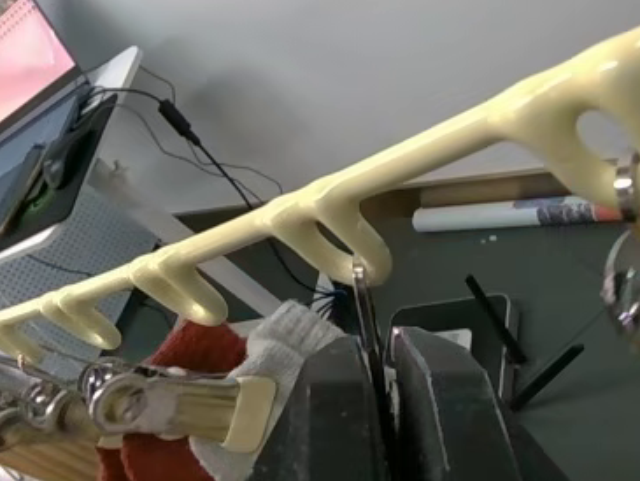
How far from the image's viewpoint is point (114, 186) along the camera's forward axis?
114.3 centimetres

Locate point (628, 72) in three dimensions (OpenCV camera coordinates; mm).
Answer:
(34, -19, 77)

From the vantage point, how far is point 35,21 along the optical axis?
4.032ft

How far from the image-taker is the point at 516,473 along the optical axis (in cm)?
6.6

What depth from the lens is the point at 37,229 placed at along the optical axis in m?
1.031

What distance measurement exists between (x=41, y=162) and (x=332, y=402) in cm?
113.8

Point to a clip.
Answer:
(172, 406)

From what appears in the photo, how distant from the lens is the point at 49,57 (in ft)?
4.109

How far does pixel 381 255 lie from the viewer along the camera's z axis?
0.339 feet

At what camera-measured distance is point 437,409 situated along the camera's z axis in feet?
0.244

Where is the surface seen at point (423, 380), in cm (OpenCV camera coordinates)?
(1.2, 1.7, 8.1)

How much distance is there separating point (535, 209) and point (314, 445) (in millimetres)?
1274

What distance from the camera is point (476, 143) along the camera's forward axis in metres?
0.090
